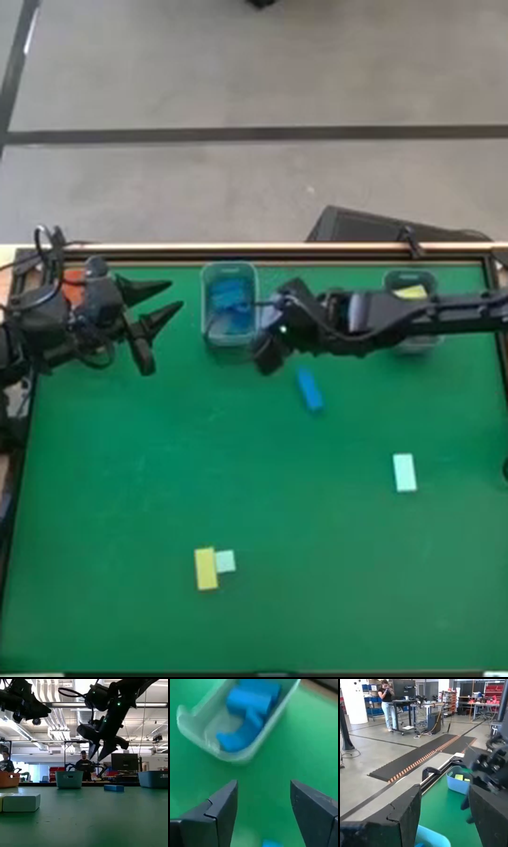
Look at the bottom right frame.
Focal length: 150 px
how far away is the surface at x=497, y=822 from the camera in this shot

6.7 cm.

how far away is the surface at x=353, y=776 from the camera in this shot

237.1 cm.

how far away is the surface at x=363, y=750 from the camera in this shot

337.9 cm.

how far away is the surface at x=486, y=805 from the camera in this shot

7.6 cm.

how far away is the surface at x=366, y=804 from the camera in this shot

177.3 cm.

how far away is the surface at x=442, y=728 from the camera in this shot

491.5 cm.

